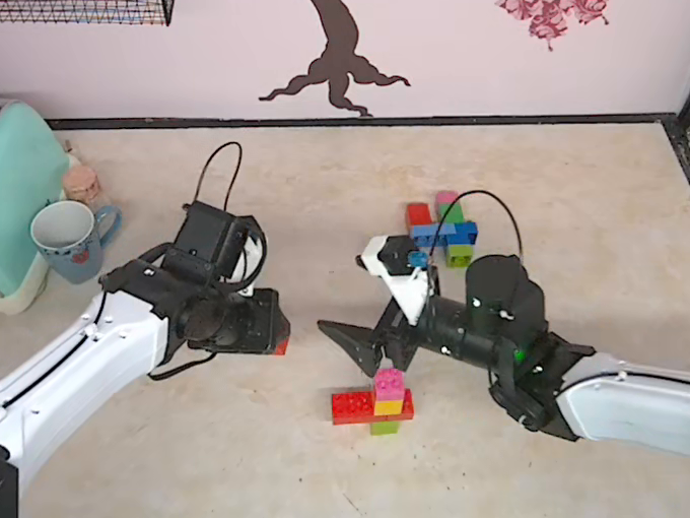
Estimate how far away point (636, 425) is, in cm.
59.0
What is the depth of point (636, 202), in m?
1.128
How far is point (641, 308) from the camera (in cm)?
100.8
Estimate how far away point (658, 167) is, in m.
1.182
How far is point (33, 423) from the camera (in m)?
0.473
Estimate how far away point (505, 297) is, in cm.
63.6
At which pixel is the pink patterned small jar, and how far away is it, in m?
(81, 183), 1.015 m
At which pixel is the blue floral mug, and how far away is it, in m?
(68, 231), 1.005 m
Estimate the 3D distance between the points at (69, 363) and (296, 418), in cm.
45.3
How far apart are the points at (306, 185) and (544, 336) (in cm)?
52.9
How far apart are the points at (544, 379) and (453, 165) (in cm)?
55.2
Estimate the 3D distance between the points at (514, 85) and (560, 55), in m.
0.088
